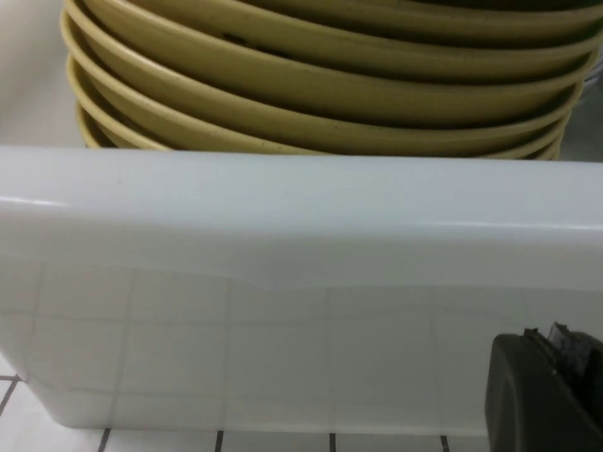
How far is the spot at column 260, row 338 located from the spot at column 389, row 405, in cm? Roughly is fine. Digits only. 6
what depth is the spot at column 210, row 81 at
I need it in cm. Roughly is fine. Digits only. 17
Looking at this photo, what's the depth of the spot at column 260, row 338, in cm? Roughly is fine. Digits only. 18
